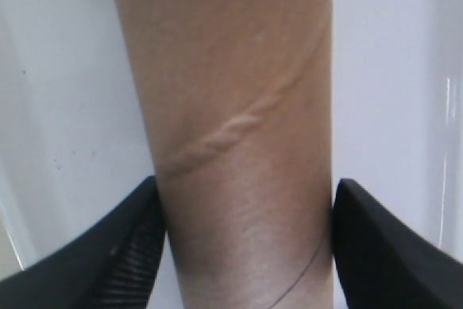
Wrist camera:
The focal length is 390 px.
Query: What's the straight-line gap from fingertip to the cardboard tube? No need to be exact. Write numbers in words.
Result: three inches
